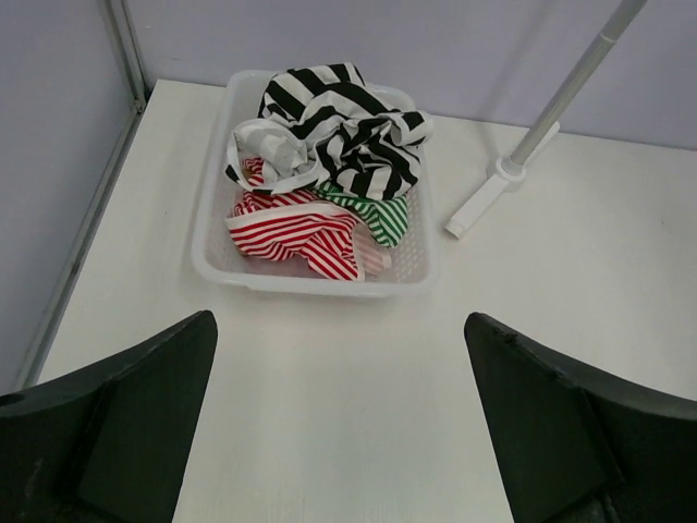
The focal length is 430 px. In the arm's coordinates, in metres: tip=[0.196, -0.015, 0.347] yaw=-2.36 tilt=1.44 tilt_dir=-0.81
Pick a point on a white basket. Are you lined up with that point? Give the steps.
White basket: at (219, 260)
Where the gripper would land, going straight down: (296, 462)
Offset right in the image ~ -0.103 m
Offset up in the image ~ 0.188 m
Image right, in the arm's axes = (cos(yaw), sin(yaw)) = (cos(-2.36), sin(-2.36)) = (-0.710, -0.704)
Image up, in the arm's axes = (-sin(yaw), cos(yaw)) = (0.704, -0.710)
Move = offset right * image right + offset up * image up = -0.103 * (-0.710, -0.704) + 0.188 * (0.704, -0.710) = (0.205, -0.061) m
Target = tip + move = (0.196, -0.015) + (0.205, -0.061) = (0.401, -0.076) m
Distance to move = sqrt(0.205**2 + (-0.061)**2) = 0.214 m
Lined up (within 0.02 m)? 0.214 >= 0.02, so no
